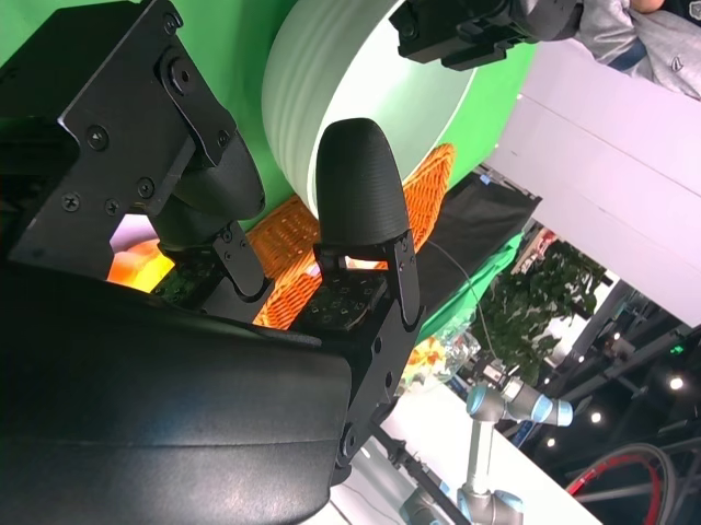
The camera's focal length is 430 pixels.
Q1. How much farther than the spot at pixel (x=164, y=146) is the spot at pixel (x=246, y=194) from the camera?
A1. 2.4 cm.

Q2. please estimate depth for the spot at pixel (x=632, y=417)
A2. 444.1 cm.

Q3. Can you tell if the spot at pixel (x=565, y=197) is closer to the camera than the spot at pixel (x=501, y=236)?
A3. No.

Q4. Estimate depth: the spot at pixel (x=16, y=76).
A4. 6.3 cm.

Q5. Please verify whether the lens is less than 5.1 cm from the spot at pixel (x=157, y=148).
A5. No.

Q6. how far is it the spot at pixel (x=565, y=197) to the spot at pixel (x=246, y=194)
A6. 270.9 cm.

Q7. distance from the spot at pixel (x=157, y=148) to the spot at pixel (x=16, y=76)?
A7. 2.1 cm.

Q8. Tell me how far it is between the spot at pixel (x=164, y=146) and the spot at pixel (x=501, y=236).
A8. 121.4 cm.

